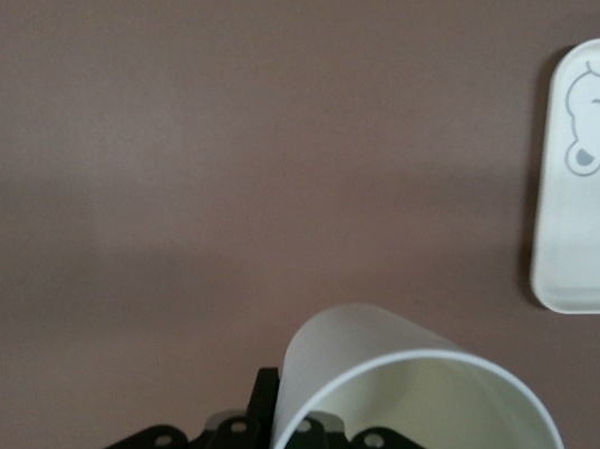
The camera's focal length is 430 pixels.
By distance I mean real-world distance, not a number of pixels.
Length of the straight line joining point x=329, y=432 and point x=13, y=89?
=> 38.2 centimeters
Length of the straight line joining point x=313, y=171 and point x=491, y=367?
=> 26.4 centimeters
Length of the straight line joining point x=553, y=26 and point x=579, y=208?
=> 14.9 centimeters
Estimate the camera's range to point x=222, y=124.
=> 36.1 centimeters
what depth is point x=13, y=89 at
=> 36.2 centimeters
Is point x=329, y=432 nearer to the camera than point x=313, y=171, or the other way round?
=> point x=329, y=432
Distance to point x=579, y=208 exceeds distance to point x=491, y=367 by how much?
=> 24.0 centimeters
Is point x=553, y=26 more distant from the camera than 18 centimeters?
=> yes
